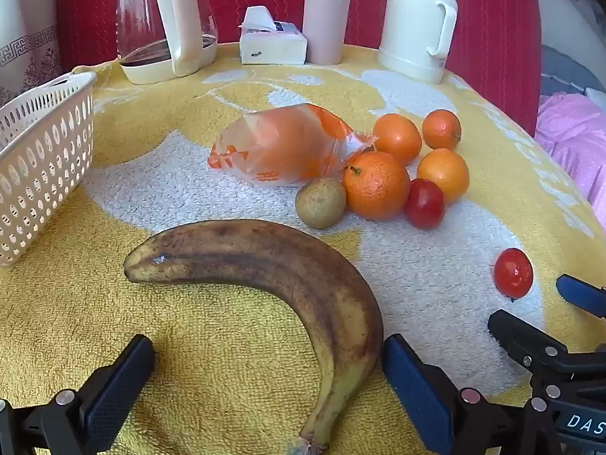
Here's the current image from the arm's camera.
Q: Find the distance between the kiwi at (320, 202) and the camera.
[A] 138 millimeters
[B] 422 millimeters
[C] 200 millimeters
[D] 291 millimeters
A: [A] 138 millimeters
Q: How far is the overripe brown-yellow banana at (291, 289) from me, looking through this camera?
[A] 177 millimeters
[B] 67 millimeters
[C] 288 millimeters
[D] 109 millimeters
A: [D] 109 millimeters
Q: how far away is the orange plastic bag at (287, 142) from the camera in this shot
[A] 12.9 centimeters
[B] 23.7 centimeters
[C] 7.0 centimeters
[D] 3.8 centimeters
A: [A] 12.9 centimeters
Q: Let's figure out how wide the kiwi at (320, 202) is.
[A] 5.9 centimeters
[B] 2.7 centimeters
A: [B] 2.7 centimeters
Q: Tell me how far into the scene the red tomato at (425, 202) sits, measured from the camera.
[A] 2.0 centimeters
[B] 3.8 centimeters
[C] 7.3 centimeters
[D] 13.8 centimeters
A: [D] 13.8 centimeters
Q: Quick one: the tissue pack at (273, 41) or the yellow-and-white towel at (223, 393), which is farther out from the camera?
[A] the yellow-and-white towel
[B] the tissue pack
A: [B] the tissue pack
